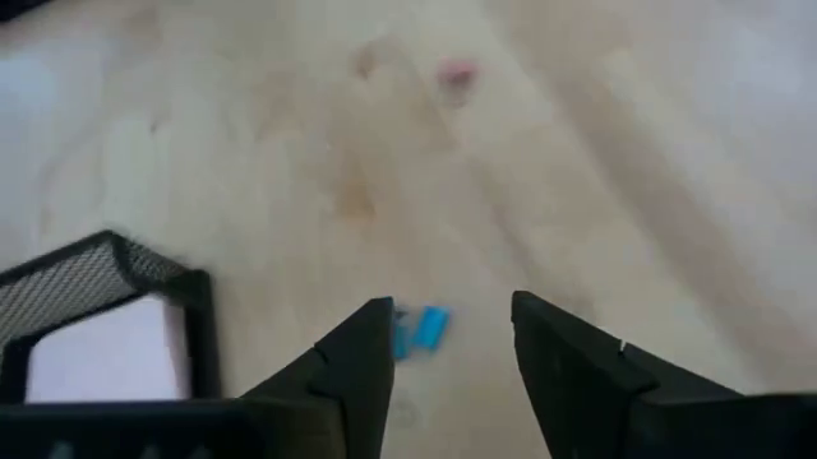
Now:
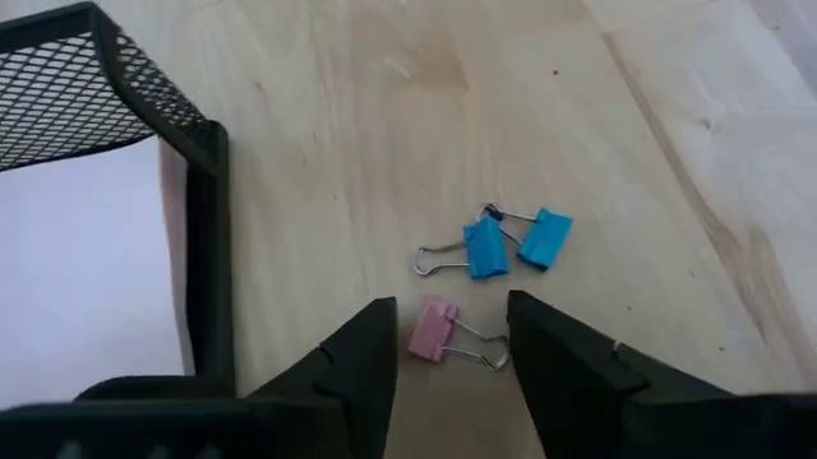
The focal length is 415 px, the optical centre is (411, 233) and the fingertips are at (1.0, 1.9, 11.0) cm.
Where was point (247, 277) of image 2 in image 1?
[232, 379]
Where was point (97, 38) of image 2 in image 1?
[113, 245]
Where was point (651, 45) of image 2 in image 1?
[503, 164]
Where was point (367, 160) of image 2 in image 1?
[309, 280]
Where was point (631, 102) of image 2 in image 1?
[491, 211]
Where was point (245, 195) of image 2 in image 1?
[227, 318]
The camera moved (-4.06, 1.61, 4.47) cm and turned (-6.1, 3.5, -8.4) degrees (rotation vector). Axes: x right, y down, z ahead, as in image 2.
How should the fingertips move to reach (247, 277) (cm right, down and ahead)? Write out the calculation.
In image 1: (232, 379)
Lens distortion: small
Without the rotation = (232, 379) rotated by (6.1, -3.5, 8.4) degrees = (190, 305)
Shift in x = 190 - 247 = -57 px
Pixels from centre = 190 - 411 = -221 px
Depth = (focal length × move right - pixels from centre × move ahead) / shift = (415 × (-4.06) - (-221) × 4.47) / (-57) = (-1684.9 - (-987.87)) / (-57) = -697.03 / (-57) = 12.2 cm
Right of the camera = (x - centre x) × depth / focal length = (247 - 411) × 12.2 / 415 = -4.8 cm
Down from the camera = (y - centre y) × depth / focal length = (277 - 233) × 12.2 / 415 = 1.3 cm
From the fingertips = (right, down, depth) - fingertips = (-4.8, 1.3, 12.2) - (1.0, 1.9, 11.0) = (-5.8, -0.6, 1.2) cm
If I closed now, would that point be between the fingertips? no
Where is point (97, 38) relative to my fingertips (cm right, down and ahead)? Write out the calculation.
In image 1: (113, 245)
Lens distortion: small
Without the rotation = (113, 245) rotated by (6.1, -3.5, 8.4) degrees = (75, 152)
Shift in y = 152 - 38 = 114 px
Pixels from centre = 152 - 233 = -81 px
Depth = (focal length × move down - pixels from centre × move ahead) / shift = (415 × 1.61 - (-81) × 4.47) / 114 = (668.15 - (-362.07)) / 114 = 1030.22 / 114 = 9.0 cm
Right of the camera = (x - centre x) × depth / focal length = (97 - 411) × 9.0 / 415 = -6.8 cm
Down from the camera = (y - centre y) × depth / focal length = (38 - 233) × 9.0 / 415 = -4.2 cm
From the fingertips = (right, down, depth) - fingertips = (-6.8, -4.2, 9.0) - (1.0, 1.9, 11.0) = (-7.8, -6.1, -2.0) cm
If I closed now, would that point be between the fingertips? no
